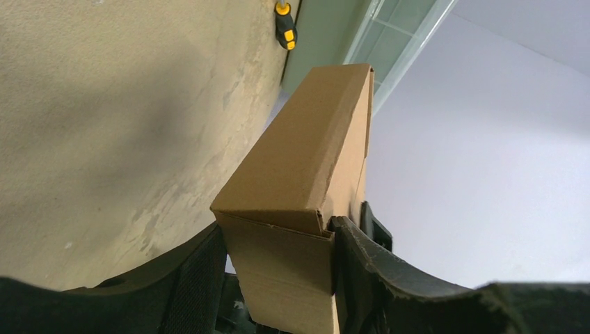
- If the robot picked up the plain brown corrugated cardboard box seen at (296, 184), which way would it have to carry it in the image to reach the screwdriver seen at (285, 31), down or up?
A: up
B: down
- A
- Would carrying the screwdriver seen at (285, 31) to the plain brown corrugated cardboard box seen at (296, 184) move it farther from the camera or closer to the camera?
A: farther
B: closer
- B
